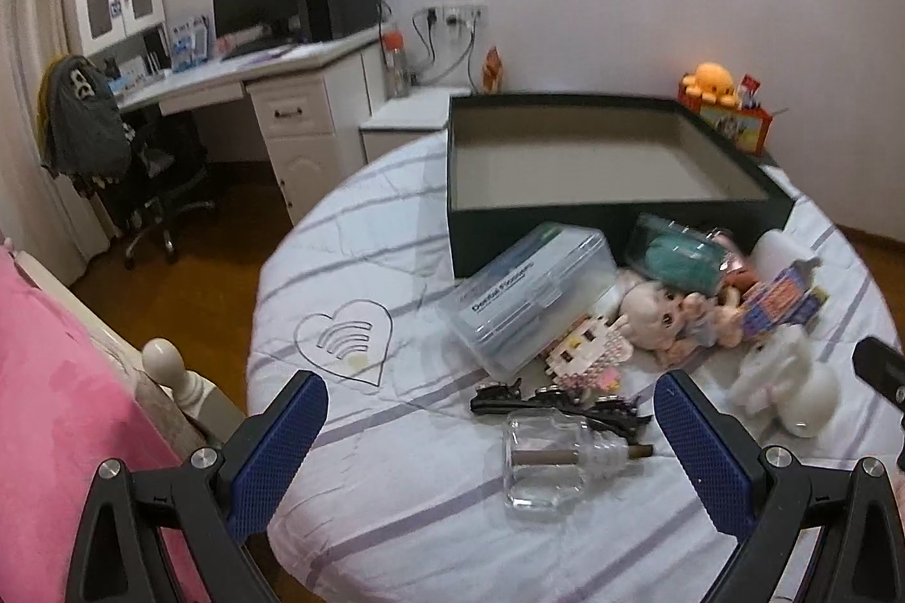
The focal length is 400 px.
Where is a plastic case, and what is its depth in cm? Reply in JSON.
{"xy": [527, 298], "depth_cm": 18.6}
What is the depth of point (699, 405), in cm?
8.2
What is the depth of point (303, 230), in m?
0.308
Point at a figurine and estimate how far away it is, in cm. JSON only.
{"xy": [712, 82], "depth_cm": 102.6}
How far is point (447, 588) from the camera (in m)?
0.122
